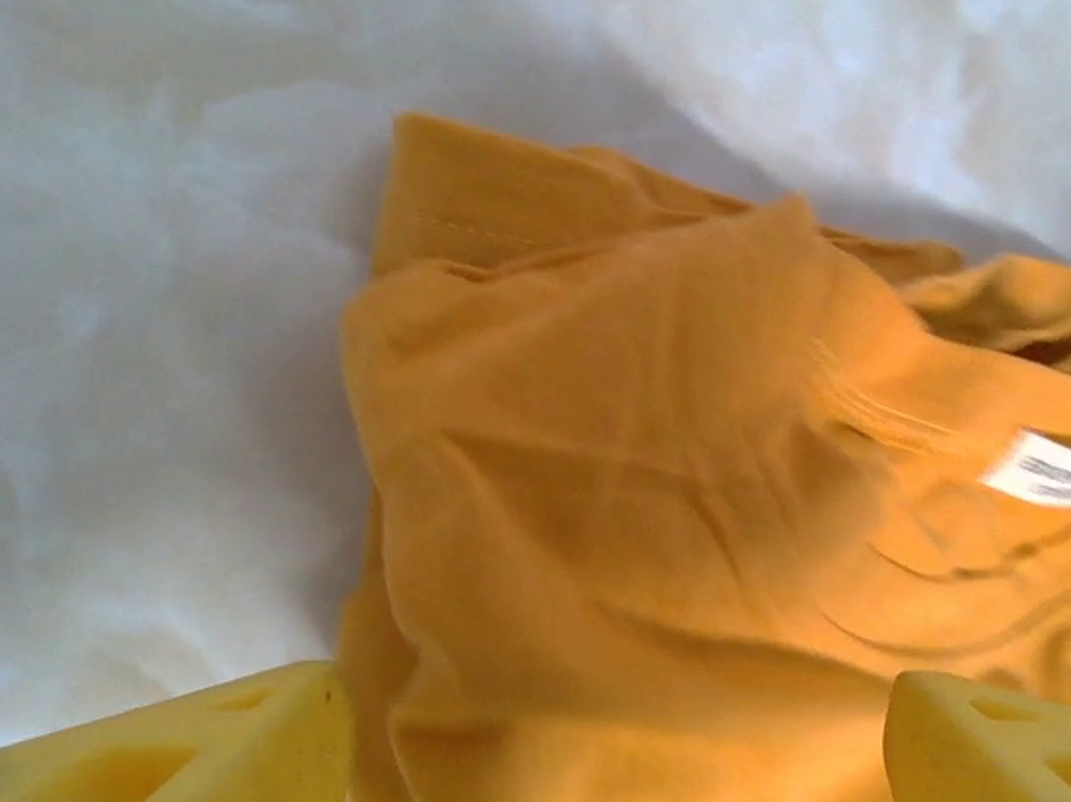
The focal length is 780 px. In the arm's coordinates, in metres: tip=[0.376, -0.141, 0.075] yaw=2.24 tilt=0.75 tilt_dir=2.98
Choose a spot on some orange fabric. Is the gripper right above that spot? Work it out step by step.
Orange fabric: pixel (682, 427)
Spot straight below the gripper: (554, 671)
Error right in the image ≈ 0.025 m
Error up in the image ≈ 0.035 m
Image right, in the arm's axes = (cos(yaw), sin(yaw)) = (cos(2.24), sin(2.24)) = (-0.620, 0.784)
Image up, in the arm's axes = (-sin(yaw), cos(yaw)) = (-0.784, -0.620)
Move = error right × image right + error up × image up = 0.025 × (-0.620, 0.784) + 0.035 × (-0.784, -0.620) = (-0.043, -0.002) m
Goal = tip + move = (0.376, -0.141) + (-0.043, -0.002) = (0.333, -0.143) m
Length of the move = √((-0.043)² + (-0.002)²) = 0.043 m
Lined up (within 0.02 m)? 0.043 ≥ 0.02, so no
